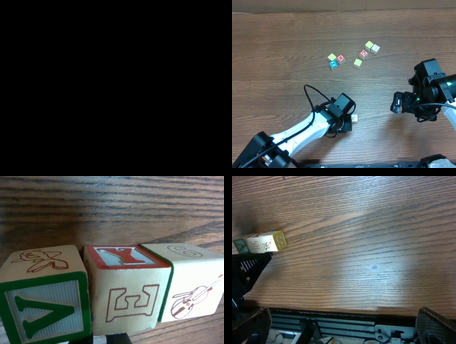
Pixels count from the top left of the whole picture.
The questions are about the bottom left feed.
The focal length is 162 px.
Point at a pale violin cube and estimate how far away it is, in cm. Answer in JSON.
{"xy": [196, 288], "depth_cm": 6.6}
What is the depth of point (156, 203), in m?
0.08
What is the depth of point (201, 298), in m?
0.07
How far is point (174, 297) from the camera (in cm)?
6.5
